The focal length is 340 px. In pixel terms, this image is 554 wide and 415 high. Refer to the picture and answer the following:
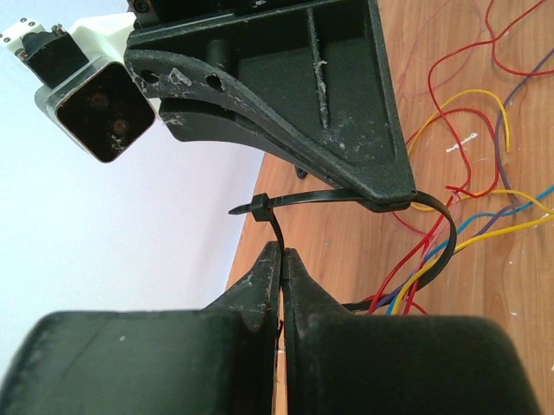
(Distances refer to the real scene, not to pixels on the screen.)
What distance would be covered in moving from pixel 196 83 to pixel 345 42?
6.0 centimetres

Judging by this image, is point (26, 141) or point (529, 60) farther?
point (26, 141)

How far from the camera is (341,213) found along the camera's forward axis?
1.195ft

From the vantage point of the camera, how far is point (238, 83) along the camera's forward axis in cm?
12.2

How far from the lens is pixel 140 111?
0.601ft

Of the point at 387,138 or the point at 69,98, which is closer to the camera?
the point at 387,138

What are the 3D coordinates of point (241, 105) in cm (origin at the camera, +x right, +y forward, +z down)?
(-1.6, 12.8, -4.0)

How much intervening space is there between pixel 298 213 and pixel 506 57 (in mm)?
272

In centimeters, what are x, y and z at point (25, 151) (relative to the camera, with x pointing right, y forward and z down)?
(-37.0, 48.1, -8.5)

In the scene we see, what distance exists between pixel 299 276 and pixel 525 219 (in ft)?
0.553

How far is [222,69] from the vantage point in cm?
12.6

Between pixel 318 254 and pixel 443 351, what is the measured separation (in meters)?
0.342

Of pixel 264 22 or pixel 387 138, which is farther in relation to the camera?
pixel 264 22

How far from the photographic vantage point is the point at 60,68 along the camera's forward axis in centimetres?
15.0

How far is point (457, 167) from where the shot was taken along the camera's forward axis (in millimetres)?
256

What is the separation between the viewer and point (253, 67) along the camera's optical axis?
134 millimetres

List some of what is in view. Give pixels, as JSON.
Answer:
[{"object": "thin black plastic zip tie", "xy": [259, 207]}]

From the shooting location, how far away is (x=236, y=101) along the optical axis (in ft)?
0.416
